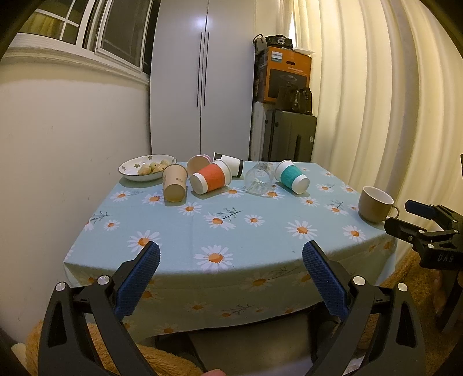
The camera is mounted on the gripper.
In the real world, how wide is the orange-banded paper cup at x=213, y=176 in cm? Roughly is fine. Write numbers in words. six centimetres
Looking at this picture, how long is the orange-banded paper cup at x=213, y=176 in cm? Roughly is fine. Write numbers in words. eleven centimetres
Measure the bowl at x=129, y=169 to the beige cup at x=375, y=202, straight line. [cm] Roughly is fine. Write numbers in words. seventy-four centimetres
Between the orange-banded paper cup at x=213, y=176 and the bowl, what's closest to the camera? the orange-banded paper cup
